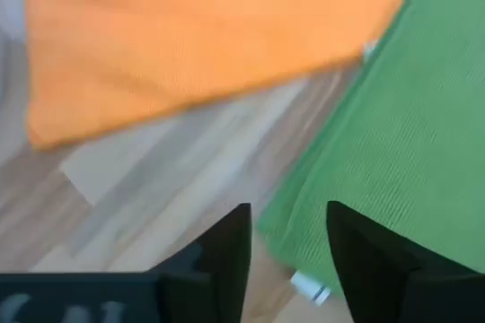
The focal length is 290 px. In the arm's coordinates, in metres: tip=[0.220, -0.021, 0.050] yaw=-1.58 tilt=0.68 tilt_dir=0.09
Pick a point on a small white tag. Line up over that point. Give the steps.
Small white tag: at (310, 287)
Where the gripper would land: (287, 231)
Gap right in the picture ~ 0.011 m
Gap up in the picture ~ -0.031 m
Picture right, in the arm's axes = (cos(yaw), sin(yaw)) = (cos(-1.58), sin(-1.58)) = (-0.009, -1.000)
Picture up, in the arm's axes = (-sin(yaw), cos(yaw)) = (1.000, -0.009)
Move = gap right * picture right + gap up * picture up = 0.011 * (-0.009, -1.000) + (-0.031) * (1.000, -0.009) = (-0.031, -0.011) m
Goal = tip + move = (0.220, -0.021) + (-0.031, -0.011) = (0.189, -0.032) m
Distance to move = sqrt((-0.031)**2 + (-0.011)**2) = 0.033 m
Lined up to begin with (within 0.02 m)? 0.033 >= 0.02, so no
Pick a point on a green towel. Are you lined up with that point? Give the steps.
Green towel: at (437, 153)
Where the gripper would land: (287, 231)
Gap right in the picture ~ 0.091 m
Gap up in the picture ~ 0.044 m
Picture right, in the arm's axes = (cos(yaw), sin(yaw)) = (cos(-1.58), sin(-1.58)) = (-0.009, -1.000)
Picture up, in the arm's axes = (-sin(yaw), cos(yaw)) = (1.000, -0.009)
Move = gap right * picture right + gap up * picture up = 0.091 * (-0.009, -1.000) + 0.044 * (1.000, -0.009) = (0.043, -0.091) m
Goal = tip + move = (0.220, -0.021) + (0.043, -0.091) = (0.263, -0.112) m
Distance to move = sqrt(0.043**2 + (-0.091)**2) = 0.101 m
Lined up (within 0.02 m)? 0.101 >= 0.02, so no
